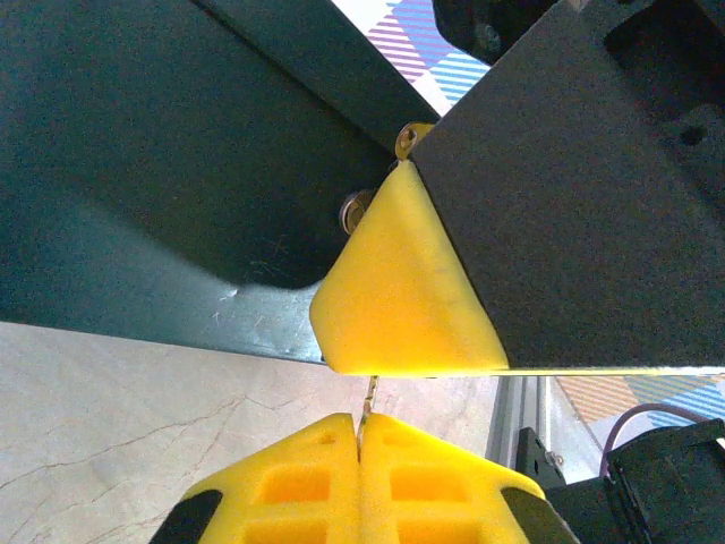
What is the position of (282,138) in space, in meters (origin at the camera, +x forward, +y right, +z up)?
(0.090, -0.015, 0.027)

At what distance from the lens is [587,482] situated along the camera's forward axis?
1.056 ft

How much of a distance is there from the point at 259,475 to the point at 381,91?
0.079 m

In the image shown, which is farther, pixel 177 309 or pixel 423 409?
pixel 423 409

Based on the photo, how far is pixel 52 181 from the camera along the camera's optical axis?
0.235 ft

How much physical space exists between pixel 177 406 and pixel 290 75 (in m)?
0.131

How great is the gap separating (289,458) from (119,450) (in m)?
0.099

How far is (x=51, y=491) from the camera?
0.124 metres

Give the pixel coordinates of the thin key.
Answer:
(369,391)

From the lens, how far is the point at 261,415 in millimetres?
193

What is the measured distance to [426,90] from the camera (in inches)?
22.62

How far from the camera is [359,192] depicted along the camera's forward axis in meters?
0.108

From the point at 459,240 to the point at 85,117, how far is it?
6.1 cm

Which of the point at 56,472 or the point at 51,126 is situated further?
the point at 56,472

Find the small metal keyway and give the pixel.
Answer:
(355, 211)

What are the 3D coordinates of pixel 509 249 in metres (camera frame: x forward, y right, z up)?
(0.061, 0.021, 0.003)

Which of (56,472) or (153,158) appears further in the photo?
(56,472)

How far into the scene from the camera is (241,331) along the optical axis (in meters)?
0.106

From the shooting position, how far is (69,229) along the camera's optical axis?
76 mm
